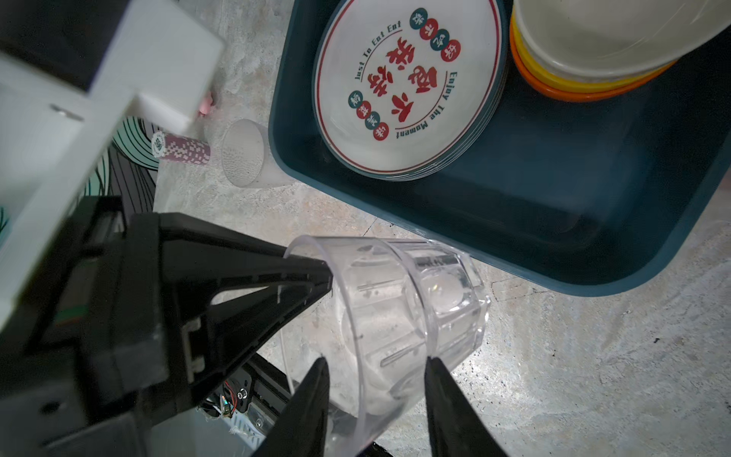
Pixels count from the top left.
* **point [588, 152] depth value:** 9 in
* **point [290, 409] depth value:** 3 in
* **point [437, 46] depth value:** 10 in
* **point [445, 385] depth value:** 3 in
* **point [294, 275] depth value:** 5 in
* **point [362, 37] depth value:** 11 in
